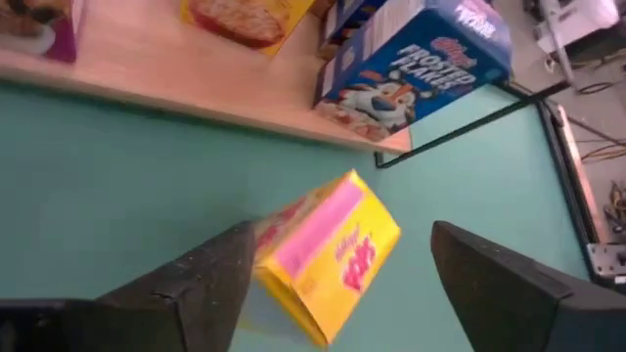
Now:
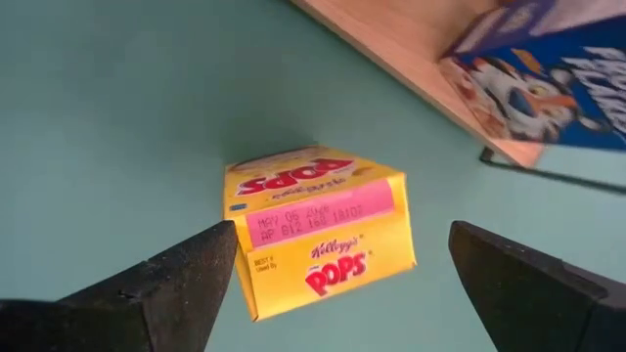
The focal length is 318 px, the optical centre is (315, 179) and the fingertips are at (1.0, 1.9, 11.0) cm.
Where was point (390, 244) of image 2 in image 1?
[378, 219]
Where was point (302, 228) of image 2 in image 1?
[318, 240]
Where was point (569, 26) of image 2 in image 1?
[382, 45]
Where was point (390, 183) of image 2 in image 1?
[350, 179]
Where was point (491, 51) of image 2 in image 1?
[347, 81]
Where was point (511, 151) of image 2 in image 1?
[392, 145]
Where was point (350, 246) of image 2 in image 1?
[356, 236]
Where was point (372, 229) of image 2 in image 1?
[361, 213]
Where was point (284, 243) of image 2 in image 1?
[313, 261]
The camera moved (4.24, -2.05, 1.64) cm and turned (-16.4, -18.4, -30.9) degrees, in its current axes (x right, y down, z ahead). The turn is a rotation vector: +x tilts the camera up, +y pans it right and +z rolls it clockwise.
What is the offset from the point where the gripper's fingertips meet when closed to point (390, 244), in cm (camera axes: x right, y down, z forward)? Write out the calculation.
In image 1: (378, 219)
Lens distortion: small
With the camera's turn undone = (378, 219) rotated by (16.4, 18.4, 30.9) degrees = (481, 189)
Disparity in x = 481 - 390 = 91 px
Pixels from centre = 481 - 315 = 166 px
Depth = (focal length * move right - pixels from centre * move ahead) / disparity = (318 * 4.24 - 166 * 1.64) / 91 = (1348.32 - 272.24) / 91 = 1076.08 / 91 = 11.8 cm
Right of the camera = (x - centre x) * depth / focal length = (390 - 315) * 11.8 / 318 = 2.8 cm
Down from the camera = (y - centre y) * depth / focal length = (244 - 179) * 11.8 / 318 = 2.4 cm
Offset = (right, down, depth) - fingertips = (2.8, 2.4, 11.8) - (1.0, 1.9, 11.0) = (1.8, 0.5, 0.8) cm
Between the fingers? maybe
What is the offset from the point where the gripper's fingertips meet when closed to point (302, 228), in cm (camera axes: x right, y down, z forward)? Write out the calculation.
In image 1: (318, 240)
Lens distortion: small
With the camera's turn undone = (318, 240) rotated by (16.4, 18.4, 30.9) degrees = (410, 173)
Disparity in x = 410 - 302 = 108 px
Pixels from centre = 410 - 315 = 95 px
Depth = (focal length * move right - pixels from centre * move ahead) / disparity = (318 * 4.24 - 95 * 1.64) / 108 = (1348.32 - 155.8) / 108 = 1192.52 / 108 = 11.0 cm
Right of the camera = (x - centre x) * depth / focal length = (302 - 315) * 11.0 / 318 = -0.4 cm
Down from the camera = (y - centre y) * depth / focal length = (228 - 179) * 11.0 / 318 = 1.7 cm
Offset = (right, down, depth) - fingertips = (-0.4, 1.7, 11.0) - (1.0, 1.9, 11.0) = (-1.4, -0.2, 0.0) cm
Between the fingers? yes
